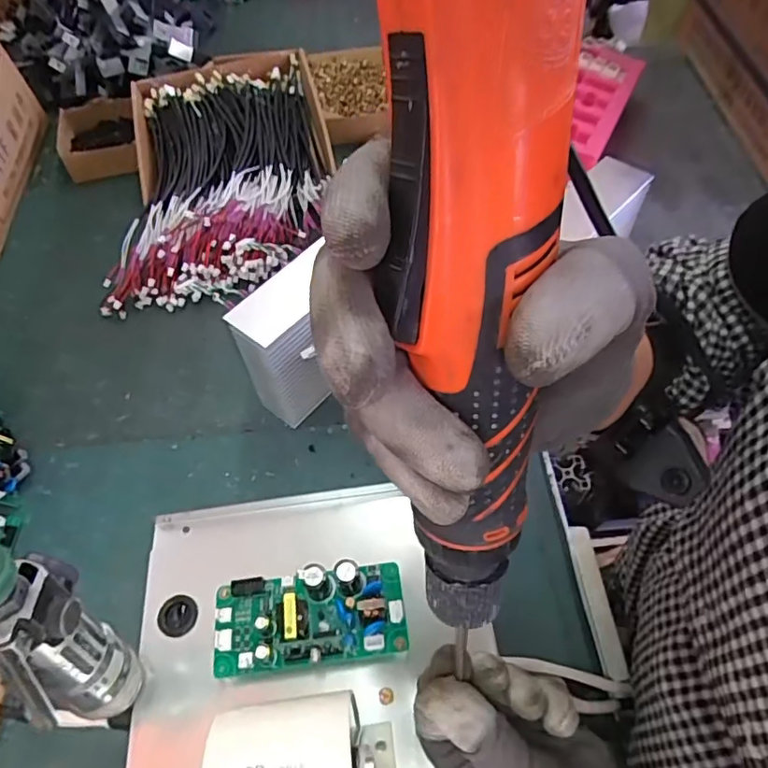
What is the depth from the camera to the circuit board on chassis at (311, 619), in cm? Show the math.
Edge pixels: (213, 630), (403, 603)
Real size across the view ≈ 11.8 cm
Size in pixels = √((403 - 213)² + (630 - 603)²) = 192 px
Focal length ≈ 570 px
Distance = focal length · real size / size in pixels = 570 · 11.8 / 192 = 35.0 cm
